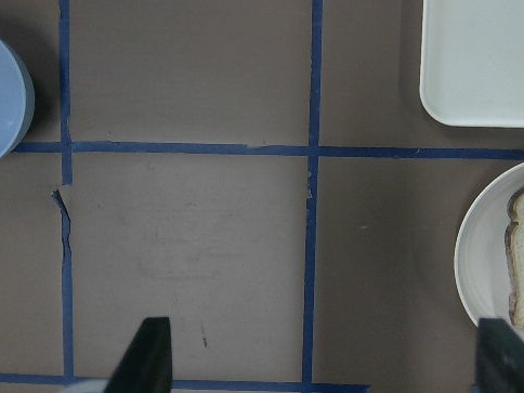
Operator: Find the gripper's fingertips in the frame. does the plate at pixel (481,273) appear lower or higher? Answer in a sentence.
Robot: In the frame, the plate at pixel (481,273) appears higher than the gripper's fingertips.
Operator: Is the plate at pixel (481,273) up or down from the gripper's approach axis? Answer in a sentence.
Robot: In the gripper frame, the vertical direction toward the plate at pixel (481,273) is down.
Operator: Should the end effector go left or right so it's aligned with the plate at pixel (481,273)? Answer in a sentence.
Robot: In this image, the plate at pixel (481,273) sits on the gripper's right.
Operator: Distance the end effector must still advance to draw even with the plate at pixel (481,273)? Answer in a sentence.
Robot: Counting only the direction the gripper points, the plate at pixel (481,273) is ahead of the jaw tips by 12.5 in.
